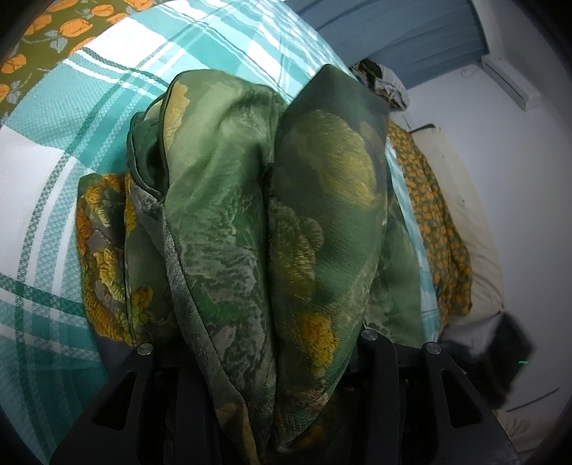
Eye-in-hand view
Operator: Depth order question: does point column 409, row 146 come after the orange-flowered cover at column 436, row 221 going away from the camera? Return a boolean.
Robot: True
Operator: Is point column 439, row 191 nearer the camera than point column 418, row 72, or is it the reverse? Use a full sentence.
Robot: Comparing point column 439, row 191 with point column 418, row 72, the nearer to the camera is point column 439, row 191.
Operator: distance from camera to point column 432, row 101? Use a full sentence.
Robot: Point column 432, row 101 is at a depth of 157.1 centimetres.
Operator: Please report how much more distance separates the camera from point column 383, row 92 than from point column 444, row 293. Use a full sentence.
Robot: Measured from the camera, point column 383, row 92 sits behind point column 444, row 293 by 67.2 centimetres.
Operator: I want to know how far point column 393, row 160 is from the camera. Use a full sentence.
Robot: Relative to the camera, point column 393, row 160 sits at a depth of 96.2 centimetres.
